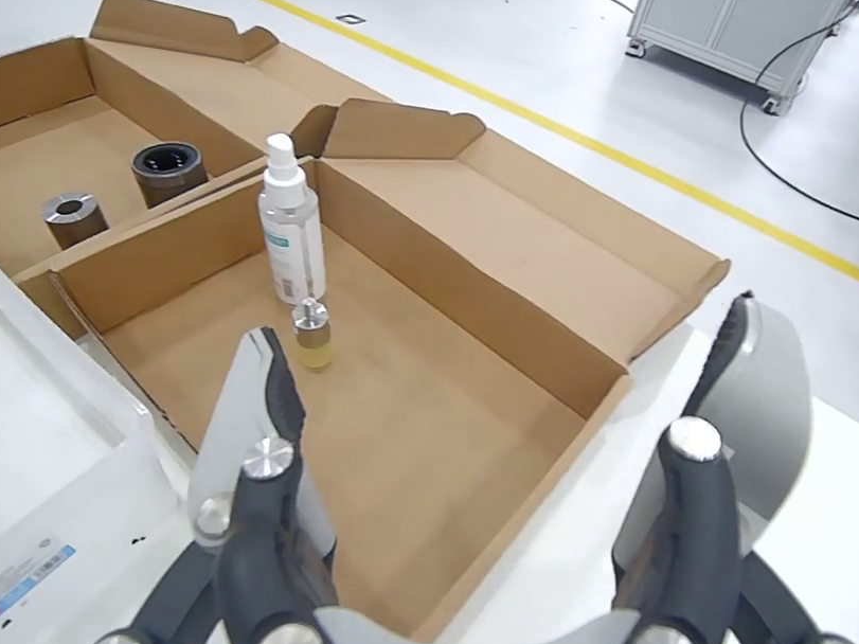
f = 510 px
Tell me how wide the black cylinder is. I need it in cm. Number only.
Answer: 5.0
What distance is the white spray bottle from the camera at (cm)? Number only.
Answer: 35.2
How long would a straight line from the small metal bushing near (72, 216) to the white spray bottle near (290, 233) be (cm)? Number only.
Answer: 17.3
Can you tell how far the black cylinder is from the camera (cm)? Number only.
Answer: 38.2
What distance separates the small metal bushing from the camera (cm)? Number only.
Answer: 36.6
